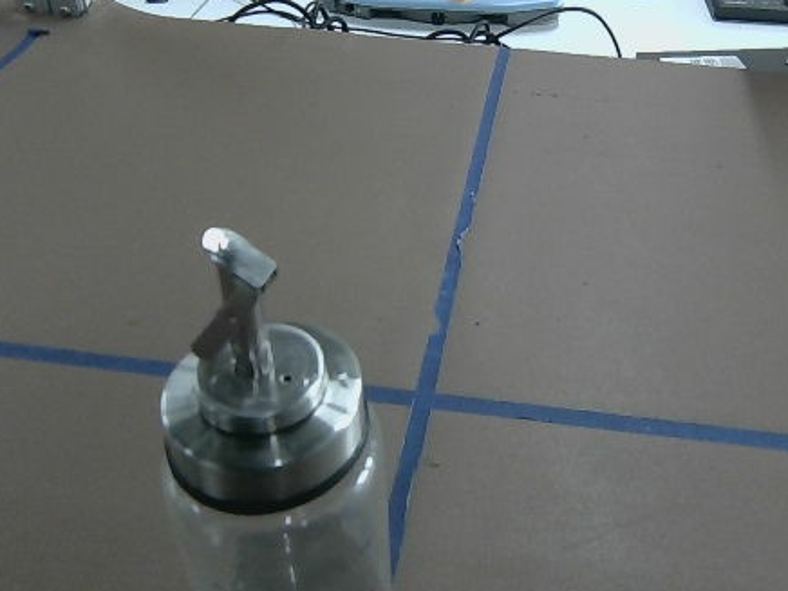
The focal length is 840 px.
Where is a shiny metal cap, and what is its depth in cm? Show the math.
Position in the image: (264, 412)
Endpoints: (184, 359), (363, 405)
Apparent span = sqrt((363 - 184)**2 + (405 - 359)**2) = 185 px
Real span ~ 4.9 cm
Distance = focal length * real span / apparent span = 840 * 4.9 / 185 = 22.2 cm
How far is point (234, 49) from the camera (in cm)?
71.7
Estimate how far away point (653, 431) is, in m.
0.416
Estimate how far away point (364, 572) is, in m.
0.240
